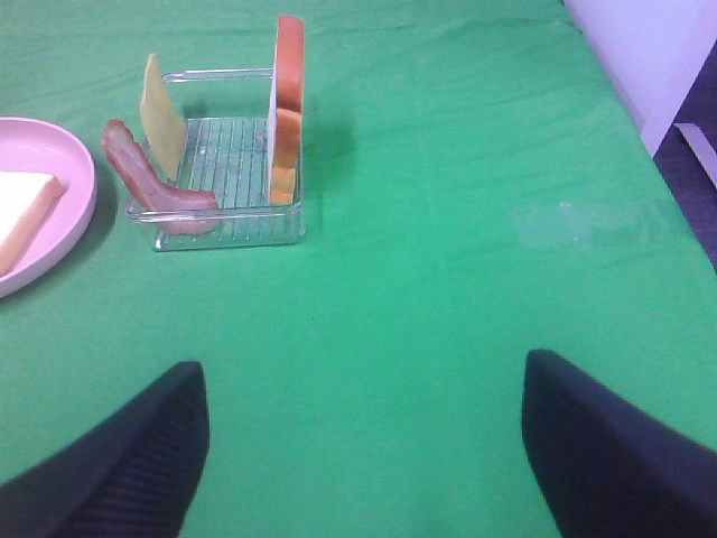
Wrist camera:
Q: By what amount is the surface at (x=599, y=73) deeper than the surface at (x=650, y=484)? Tell me briefly.
A: That's about 55.3 centimeters.
Q: Looking at this photo, what's the depth of the surface at (x=399, y=369)? Tell me briefly.
A: About 39.2 centimeters from the camera.
Q: How much distance separates the camera from the surface at (x=449, y=98)? Tell me briefly.
A: 59.7 centimeters or so.
Q: Estimate depth: the surface at (x=587, y=156). Tell me briefly.
A: Maybe 53.9 centimeters.
